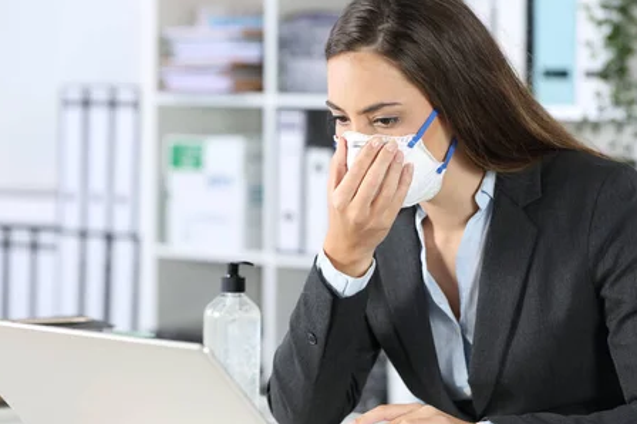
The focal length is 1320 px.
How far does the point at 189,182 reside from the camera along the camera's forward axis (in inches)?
140

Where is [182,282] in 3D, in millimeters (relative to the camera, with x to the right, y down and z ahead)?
(-375, 194, 3639)

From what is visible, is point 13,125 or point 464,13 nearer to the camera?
point 464,13

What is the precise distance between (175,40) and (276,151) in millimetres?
427

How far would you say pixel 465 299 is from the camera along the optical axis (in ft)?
5.83

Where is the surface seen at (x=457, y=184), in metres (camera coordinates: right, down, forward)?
(0.19, -0.04, 1.78)

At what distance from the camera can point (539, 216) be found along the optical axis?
1.73m

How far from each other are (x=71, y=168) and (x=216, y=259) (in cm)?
63

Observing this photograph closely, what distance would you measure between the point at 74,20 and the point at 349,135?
251cm

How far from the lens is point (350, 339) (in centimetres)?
170

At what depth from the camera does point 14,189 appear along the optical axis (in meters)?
4.14

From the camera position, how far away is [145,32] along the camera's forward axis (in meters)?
3.59

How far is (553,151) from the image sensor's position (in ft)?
5.93

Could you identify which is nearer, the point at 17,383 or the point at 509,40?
the point at 17,383

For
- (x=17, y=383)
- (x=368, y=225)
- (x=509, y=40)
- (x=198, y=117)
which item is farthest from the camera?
(x=198, y=117)

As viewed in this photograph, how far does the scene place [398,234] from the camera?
1831mm

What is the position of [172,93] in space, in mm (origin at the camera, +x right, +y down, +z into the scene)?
(-395, -322, 3582)

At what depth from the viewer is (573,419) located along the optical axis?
4.88 ft

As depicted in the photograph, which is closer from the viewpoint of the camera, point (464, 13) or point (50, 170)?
point (464, 13)

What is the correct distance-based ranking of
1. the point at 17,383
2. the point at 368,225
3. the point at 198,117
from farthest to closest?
the point at 198,117, the point at 368,225, the point at 17,383

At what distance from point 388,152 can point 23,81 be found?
269 cm

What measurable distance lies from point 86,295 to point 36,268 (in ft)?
0.81

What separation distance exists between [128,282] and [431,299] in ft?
7.54
